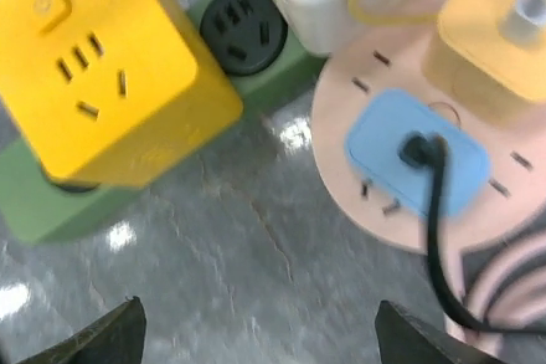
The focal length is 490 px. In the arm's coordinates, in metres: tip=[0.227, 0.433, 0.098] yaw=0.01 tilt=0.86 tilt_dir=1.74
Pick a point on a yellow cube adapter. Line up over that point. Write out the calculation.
Yellow cube adapter: at (102, 66)
Where the gripper would land: (292, 287)
Error right in the image ≈ -0.046 m
Error up in the image ≈ 0.074 m
Image right, in the arm's axes = (cos(yaw), sin(yaw)) = (cos(0.01), sin(0.01)) = (1.000, 0.010)
Image up, in the arm's axes = (-sin(yaw), cos(yaw)) = (-0.010, 1.000)
Move = error right * image right + error up * image up = -0.046 * (1.000, 0.010) + 0.074 * (-0.010, 1.000) = (-0.047, 0.074) m
Target = tip + move = (0.227, 0.433) + (-0.047, 0.074) = (0.180, 0.507) m
Length of the move = sqrt((-0.047)^2 + 0.074^2) = 0.088 m
Lined up before moving (within 0.02 m)? 0.088 >= 0.02, so no
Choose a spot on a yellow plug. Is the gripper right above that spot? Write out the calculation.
Yellow plug: at (511, 41)
Where the gripper would land: (292, 287)
Error right in the image ≈ 0.074 m
Error up in the image ≈ 0.080 m
Image right, in the arm's axes = (cos(yaw), sin(yaw)) = (cos(0.01), sin(0.01)) = (1.000, 0.010)
Image up, in the arm's axes = (-sin(yaw), cos(yaw)) = (-0.010, 1.000)
Move = error right * image right + error up * image up = 0.074 * (1.000, 0.010) + 0.080 * (-0.010, 1.000) = (0.073, 0.081) m
Target = tip + move = (0.227, 0.433) + (0.073, 0.081) = (0.300, 0.514) m
Length of the move = sqrt(0.073^2 + 0.081^2) = 0.109 m
Lined up (within 0.02 m)? 0.109 >= 0.02, so no
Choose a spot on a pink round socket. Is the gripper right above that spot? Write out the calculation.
Pink round socket: at (344, 97)
Where the gripper would land: (292, 287)
Error right in the image ≈ 0.025 m
Error up in the image ≈ 0.079 m
Image right, in the arm's axes = (cos(yaw), sin(yaw)) = (cos(0.01), sin(0.01)) = (1.000, 0.010)
Image up, in the arm's axes = (-sin(yaw), cos(yaw)) = (-0.010, 1.000)
Move = error right * image right + error up * image up = 0.025 * (1.000, 0.010) + 0.079 * (-0.010, 1.000) = (0.024, 0.079) m
Target = tip + move = (0.227, 0.433) + (0.024, 0.079) = (0.251, 0.512) m
Length of the move = sqrt(0.024^2 + 0.079^2) = 0.083 m
Lined up (within 0.02 m)? 0.083 >= 0.02, so no
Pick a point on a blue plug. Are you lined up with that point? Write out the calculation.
Blue plug: at (412, 159)
Where the gripper would land: (292, 287)
Error right in the image ≈ 0.045 m
Error up in the image ≈ 0.046 m
Image right, in the arm's axes = (cos(yaw), sin(yaw)) = (cos(0.01), sin(0.01)) = (1.000, 0.010)
Image up, in the arm's axes = (-sin(yaw), cos(yaw)) = (-0.010, 1.000)
Move = error right * image right + error up * image up = 0.045 * (1.000, 0.010) + 0.046 * (-0.010, 1.000) = (0.045, 0.046) m
Target = tip + move = (0.227, 0.433) + (0.045, 0.046) = (0.272, 0.479) m
Length of the move = sqrt(0.045^2 + 0.046^2) = 0.064 m
Lined up (within 0.02 m)? 0.064 >= 0.02, so no
